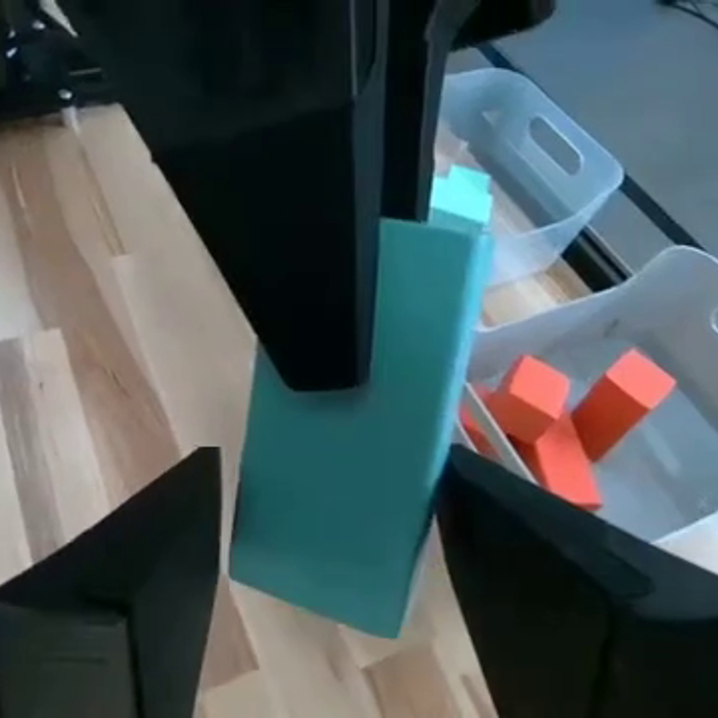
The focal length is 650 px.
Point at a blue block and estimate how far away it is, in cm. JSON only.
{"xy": [344, 447], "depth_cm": 9.6}
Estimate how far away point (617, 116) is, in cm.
227.3
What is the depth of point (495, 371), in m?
0.412
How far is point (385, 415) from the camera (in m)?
0.094
